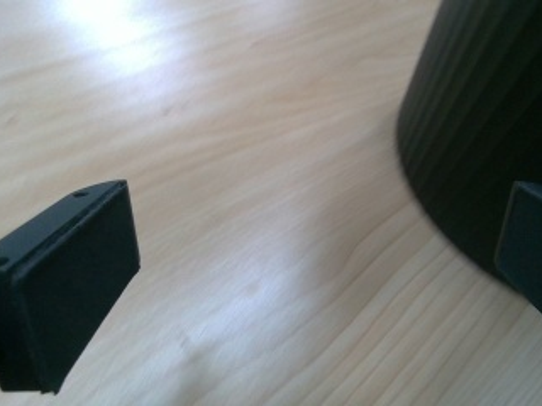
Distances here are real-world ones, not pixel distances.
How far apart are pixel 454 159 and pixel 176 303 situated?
0.14 m

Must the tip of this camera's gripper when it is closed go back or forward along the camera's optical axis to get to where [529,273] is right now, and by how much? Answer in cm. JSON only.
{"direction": "back", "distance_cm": 3.0}

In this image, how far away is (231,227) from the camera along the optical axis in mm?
186

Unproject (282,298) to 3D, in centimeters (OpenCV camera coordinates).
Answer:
(0.5, 4.4, 16.8)

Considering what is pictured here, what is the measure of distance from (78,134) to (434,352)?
0.708ft

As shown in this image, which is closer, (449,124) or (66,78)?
(449,124)

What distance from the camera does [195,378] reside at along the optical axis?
149mm

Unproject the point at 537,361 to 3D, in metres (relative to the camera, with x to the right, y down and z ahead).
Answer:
(0.121, 0.072, 0.157)

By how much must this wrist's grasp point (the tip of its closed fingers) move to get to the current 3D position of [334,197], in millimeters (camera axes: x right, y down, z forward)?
(23, 1, 92)

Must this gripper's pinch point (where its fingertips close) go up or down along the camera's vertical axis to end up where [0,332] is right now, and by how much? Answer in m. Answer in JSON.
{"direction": "down", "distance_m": 0.025}

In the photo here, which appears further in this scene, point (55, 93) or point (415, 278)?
point (55, 93)

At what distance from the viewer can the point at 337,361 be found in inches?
6.07

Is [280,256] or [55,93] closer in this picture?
[280,256]

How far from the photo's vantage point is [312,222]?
19.0cm

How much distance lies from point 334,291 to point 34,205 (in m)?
0.15

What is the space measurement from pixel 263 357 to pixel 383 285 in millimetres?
66

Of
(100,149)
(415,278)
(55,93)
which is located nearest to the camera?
(415,278)

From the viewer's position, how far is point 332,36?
0.924ft

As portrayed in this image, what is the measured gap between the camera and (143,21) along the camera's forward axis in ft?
0.90

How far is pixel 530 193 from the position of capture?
7.6cm

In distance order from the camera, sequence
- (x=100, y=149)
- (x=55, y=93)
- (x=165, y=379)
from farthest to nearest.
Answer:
(x=55, y=93)
(x=100, y=149)
(x=165, y=379)

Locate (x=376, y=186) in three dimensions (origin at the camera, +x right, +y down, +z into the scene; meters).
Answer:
(0.060, -0.009, 0.205)

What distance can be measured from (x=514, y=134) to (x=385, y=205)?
0.08 meters

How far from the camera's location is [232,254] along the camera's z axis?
17.8 cm

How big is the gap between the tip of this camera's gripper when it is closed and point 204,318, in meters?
0.09

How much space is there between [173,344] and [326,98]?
0.565 ft

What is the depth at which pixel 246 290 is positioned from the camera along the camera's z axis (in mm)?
169
